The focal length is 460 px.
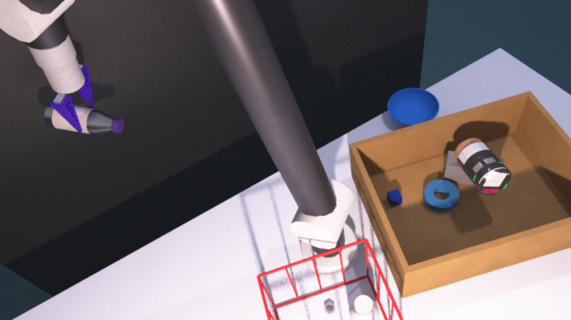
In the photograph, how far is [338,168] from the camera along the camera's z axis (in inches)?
41.90

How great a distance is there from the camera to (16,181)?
1.106 meters

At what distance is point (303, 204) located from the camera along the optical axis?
75.3 cm

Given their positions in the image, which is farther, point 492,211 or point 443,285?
point 492,211

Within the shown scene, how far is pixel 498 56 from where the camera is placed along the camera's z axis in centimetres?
119.4

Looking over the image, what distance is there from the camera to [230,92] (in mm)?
1254

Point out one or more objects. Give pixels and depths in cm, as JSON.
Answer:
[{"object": "bowl", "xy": [413, 107], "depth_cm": 113.3}, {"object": "cube", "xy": [394, 197], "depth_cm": 96.1}, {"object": "jar", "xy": [482, 166], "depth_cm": 84.8}]

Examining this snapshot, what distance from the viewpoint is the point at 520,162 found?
3.248ft

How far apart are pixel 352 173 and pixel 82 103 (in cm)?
63.7

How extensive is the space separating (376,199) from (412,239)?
13.9cm

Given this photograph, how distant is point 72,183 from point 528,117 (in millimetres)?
1108

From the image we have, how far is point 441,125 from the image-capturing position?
95.8 centimetres

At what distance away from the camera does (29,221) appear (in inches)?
47.49

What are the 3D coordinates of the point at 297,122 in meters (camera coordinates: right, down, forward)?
(0.017, -0.052, 0.632)

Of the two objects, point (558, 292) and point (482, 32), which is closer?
point (558, 292)

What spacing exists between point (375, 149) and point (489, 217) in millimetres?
269

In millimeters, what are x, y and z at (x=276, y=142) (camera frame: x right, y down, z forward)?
(-13, -24, 637)
